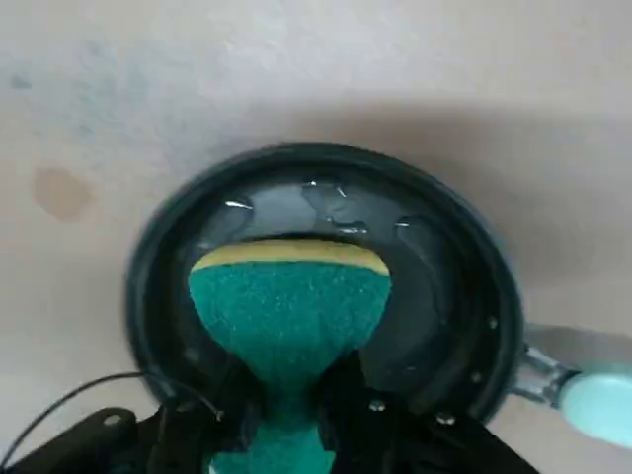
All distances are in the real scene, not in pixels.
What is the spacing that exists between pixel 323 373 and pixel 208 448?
43mm

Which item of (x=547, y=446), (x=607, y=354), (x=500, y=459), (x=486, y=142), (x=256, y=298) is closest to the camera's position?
(x=500, y=459)

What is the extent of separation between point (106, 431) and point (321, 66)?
134 mm

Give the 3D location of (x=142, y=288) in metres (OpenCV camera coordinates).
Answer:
(-0.076, 0.021, 0.164)

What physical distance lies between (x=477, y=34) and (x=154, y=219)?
138 millimetres

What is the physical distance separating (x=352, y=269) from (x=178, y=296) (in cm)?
9.7

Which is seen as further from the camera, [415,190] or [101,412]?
[415,190]

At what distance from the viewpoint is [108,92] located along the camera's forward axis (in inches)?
6.26

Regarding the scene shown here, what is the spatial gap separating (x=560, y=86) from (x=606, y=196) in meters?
0.047

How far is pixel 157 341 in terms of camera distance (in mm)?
178

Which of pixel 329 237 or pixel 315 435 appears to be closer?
pixel 315 435

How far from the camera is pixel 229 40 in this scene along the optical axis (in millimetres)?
146

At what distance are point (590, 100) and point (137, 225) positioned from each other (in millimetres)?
193

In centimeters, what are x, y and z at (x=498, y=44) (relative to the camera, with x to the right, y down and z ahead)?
(6.3, -7.0, 13.4)

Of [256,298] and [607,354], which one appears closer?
[256,298]

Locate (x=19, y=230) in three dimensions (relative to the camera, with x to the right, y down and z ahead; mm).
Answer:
(-150, -5, 189)

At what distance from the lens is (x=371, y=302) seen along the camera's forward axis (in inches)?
4.95

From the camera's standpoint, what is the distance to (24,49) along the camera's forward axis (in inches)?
6.19

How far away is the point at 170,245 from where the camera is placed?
16.3 centimetres

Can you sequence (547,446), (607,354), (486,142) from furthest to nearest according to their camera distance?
(547,446) > (607,354) > (486,142)

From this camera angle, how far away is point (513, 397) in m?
0.185

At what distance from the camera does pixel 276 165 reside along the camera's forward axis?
0.486ft

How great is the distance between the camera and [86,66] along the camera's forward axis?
15.6cm
